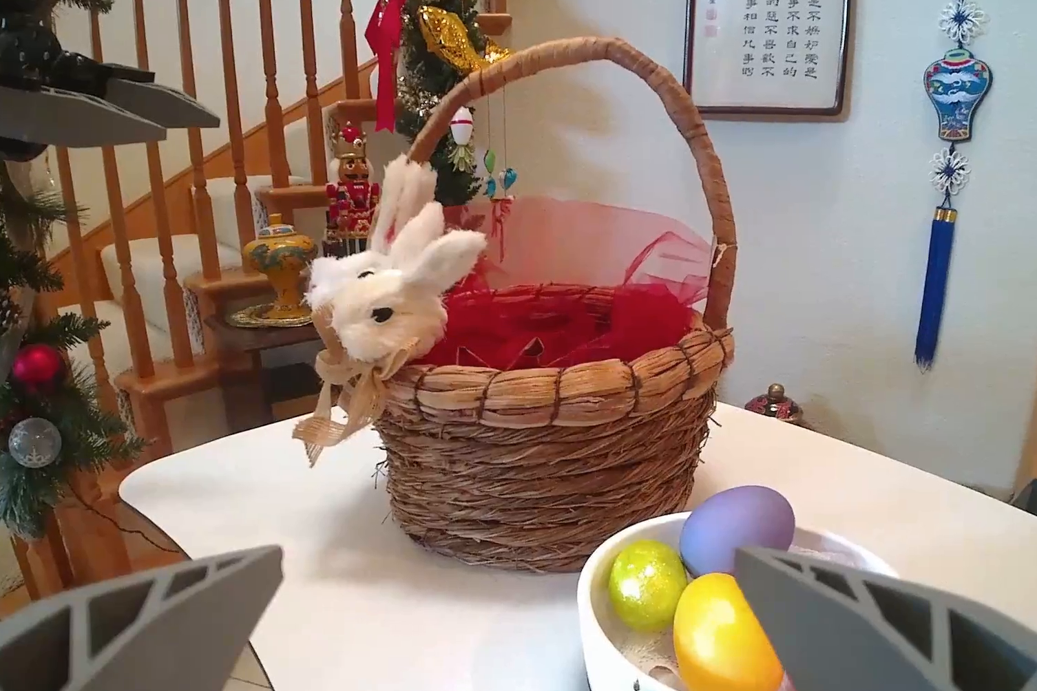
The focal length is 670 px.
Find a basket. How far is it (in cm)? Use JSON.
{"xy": [517, 469], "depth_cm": 34.2}
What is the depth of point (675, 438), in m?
0.369
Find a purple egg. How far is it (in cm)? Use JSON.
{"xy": [750, 516], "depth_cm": 28.0}
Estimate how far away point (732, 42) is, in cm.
143.1
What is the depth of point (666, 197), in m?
1.612
